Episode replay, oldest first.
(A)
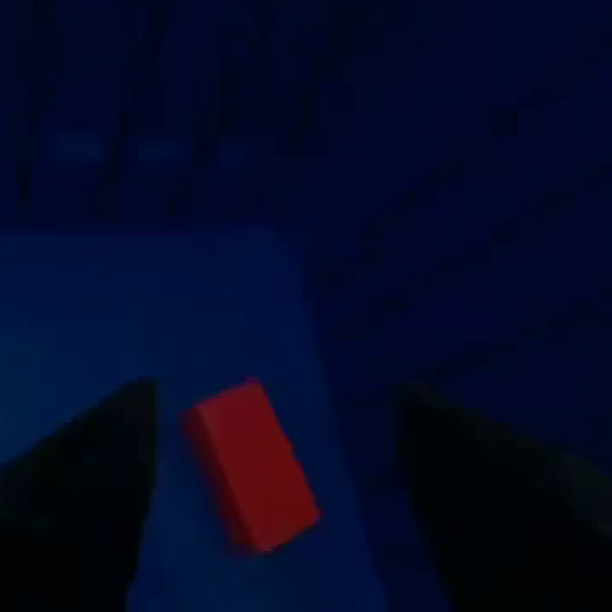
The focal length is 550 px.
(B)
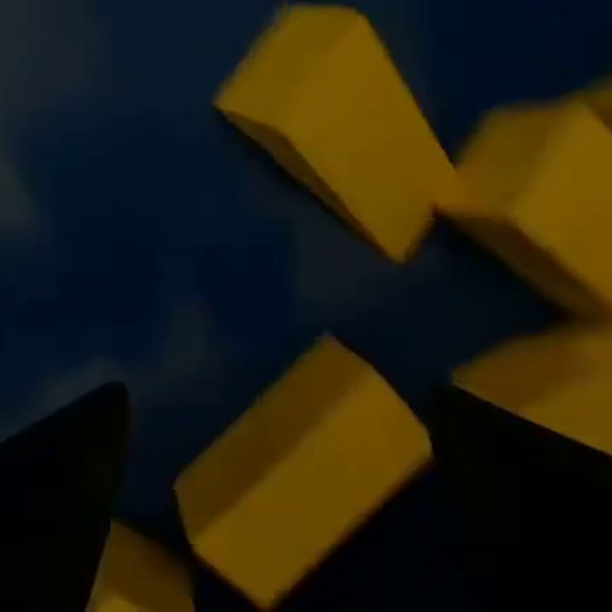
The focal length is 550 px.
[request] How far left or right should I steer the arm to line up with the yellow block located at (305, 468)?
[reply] 8 millimetres right
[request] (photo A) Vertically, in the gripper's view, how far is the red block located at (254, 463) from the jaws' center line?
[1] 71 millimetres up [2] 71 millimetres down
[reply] [2]
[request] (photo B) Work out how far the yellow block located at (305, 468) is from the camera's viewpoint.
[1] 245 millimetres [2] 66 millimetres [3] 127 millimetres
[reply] [3]
